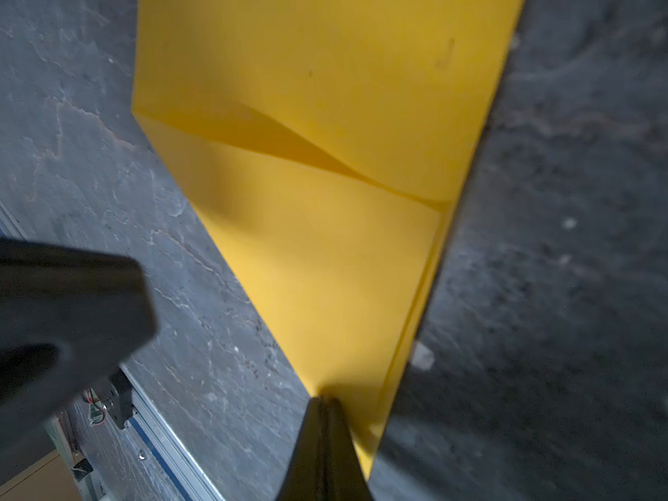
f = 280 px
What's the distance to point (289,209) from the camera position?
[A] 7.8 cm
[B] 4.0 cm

A

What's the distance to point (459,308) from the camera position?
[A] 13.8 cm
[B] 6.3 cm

B

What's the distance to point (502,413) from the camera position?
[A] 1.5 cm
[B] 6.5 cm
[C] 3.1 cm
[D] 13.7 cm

B

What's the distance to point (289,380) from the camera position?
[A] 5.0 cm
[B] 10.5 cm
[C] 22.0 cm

B

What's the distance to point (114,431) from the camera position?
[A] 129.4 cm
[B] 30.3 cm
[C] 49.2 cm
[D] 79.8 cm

B

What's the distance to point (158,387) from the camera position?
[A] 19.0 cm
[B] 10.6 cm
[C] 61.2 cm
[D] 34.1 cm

A

